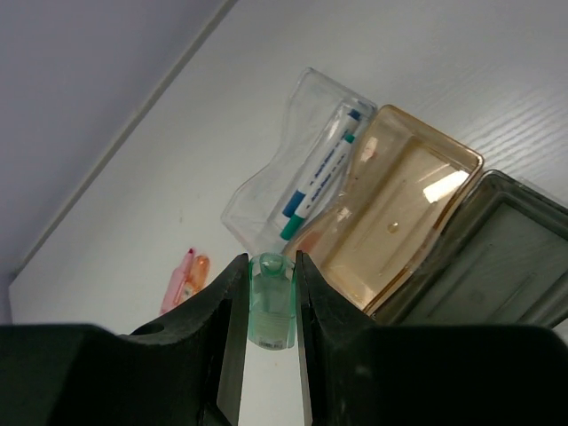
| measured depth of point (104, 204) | 24 in |
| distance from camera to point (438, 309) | 11 in |
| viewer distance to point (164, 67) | 20 in |
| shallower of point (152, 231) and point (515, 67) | point (515, 67) |
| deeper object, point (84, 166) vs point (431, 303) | point (84, 166) |
